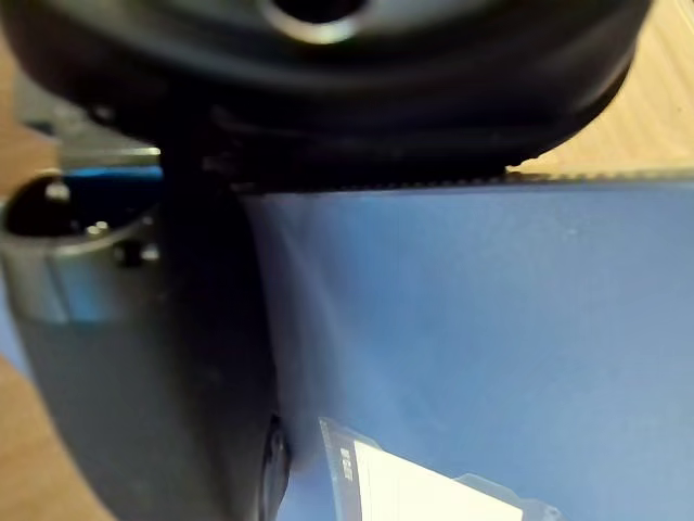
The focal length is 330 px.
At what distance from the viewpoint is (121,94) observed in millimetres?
53

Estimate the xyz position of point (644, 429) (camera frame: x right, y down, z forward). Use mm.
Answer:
(95, 54, 105)

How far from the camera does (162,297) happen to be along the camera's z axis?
0.06 meters

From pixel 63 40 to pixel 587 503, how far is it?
0.19 m

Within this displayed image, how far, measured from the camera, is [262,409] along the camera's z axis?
92 mm

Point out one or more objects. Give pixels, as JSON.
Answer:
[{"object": "blue cover", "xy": [488, 327]}]

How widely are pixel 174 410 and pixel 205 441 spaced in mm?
12

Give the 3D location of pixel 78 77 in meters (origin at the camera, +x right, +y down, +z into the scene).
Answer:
(-0.044, -0.030, 0.051)

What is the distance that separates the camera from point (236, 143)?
0.06 m

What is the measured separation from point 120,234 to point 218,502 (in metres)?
0.07

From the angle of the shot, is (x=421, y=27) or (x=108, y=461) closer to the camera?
(x=421, y=27)

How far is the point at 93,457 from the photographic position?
76 mm

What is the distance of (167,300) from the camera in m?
0.06

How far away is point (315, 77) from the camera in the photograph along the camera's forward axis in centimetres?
5.0

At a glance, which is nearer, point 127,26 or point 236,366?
point 127,26

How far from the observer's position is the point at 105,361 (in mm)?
63

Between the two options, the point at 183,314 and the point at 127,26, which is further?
the point at 183,314
